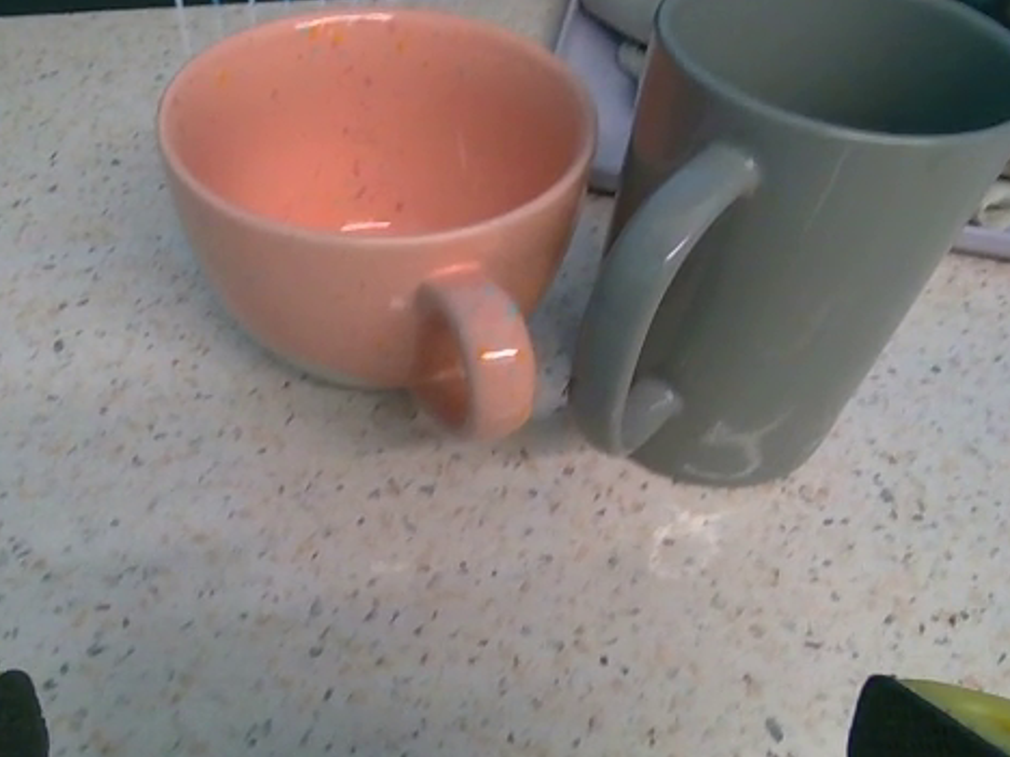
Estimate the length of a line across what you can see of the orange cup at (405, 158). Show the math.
True size ≈ 11.8 cm
Edge pixels: (209, 278), (563, 62)
Size in the image = sqrt((563 - 209)^2 + (278 - 62)^2) = 415 px
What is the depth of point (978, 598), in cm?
22.0
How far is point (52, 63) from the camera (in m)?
0.390
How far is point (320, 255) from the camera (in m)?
0.190
